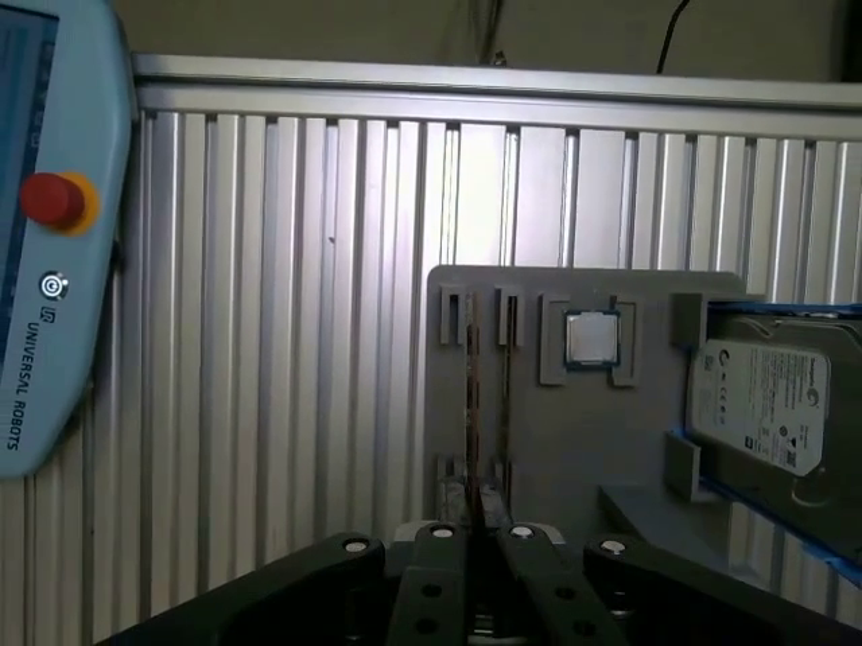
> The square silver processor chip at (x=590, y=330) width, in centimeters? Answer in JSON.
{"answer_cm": 3.3}
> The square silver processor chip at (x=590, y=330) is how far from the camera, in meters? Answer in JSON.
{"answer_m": 0.334}
